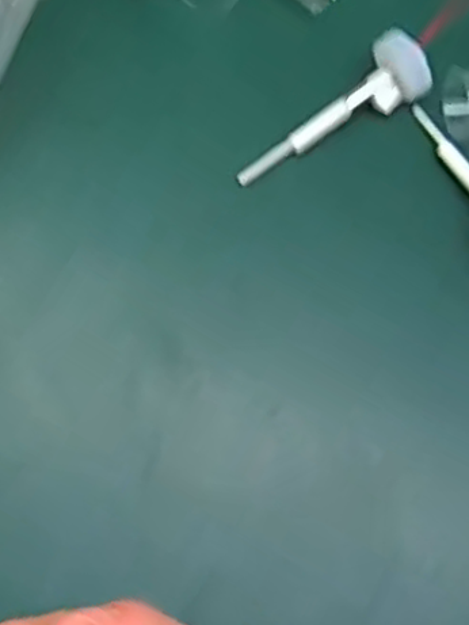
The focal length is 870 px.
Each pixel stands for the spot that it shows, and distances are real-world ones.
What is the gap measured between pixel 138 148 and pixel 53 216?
0.035 m

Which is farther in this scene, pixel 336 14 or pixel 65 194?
pixel 336 14

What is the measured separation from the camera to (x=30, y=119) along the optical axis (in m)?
0.264

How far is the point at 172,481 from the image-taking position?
24.8 centimetres

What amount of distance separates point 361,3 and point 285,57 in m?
0.034

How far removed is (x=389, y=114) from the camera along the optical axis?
275mm

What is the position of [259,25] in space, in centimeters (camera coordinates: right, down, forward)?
(0.9, -9.7, 28.8)

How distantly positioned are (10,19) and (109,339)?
0.322 ft

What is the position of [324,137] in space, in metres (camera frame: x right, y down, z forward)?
(0.028, -0.055, 0.272)

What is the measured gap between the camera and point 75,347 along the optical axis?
257mm

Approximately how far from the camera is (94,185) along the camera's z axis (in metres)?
0.265

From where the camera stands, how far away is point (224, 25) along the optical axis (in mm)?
288

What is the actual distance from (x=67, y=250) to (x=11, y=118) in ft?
0.149

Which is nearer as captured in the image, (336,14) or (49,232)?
(49,232)

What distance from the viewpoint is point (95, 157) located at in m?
0.267

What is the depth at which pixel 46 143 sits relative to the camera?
264 mm

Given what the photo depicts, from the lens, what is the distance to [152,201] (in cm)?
26.6

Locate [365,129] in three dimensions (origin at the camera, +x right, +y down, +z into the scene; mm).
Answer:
(41, -58, 274)

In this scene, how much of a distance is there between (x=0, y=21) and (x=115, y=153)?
5.4 cm

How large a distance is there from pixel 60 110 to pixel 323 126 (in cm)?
8.3
